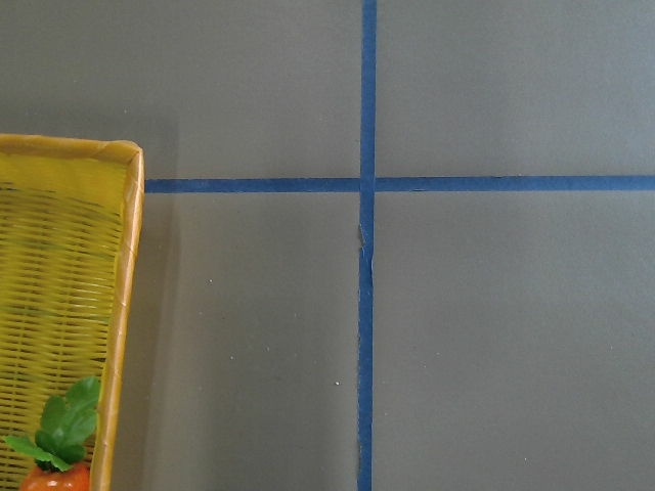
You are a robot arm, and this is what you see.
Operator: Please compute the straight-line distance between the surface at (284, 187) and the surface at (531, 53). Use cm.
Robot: That's roughly 19.8cm.
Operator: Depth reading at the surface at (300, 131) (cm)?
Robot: I'd estimate 34.3cm.
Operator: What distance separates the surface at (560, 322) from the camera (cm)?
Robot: I'd say 32.4cm.
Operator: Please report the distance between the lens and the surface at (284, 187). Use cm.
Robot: Its depth is about 34.3cm.
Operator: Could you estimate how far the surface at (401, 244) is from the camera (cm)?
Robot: 33.5cm from the camera.
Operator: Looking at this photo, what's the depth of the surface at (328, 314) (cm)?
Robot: Somewhere near 33.7cm.
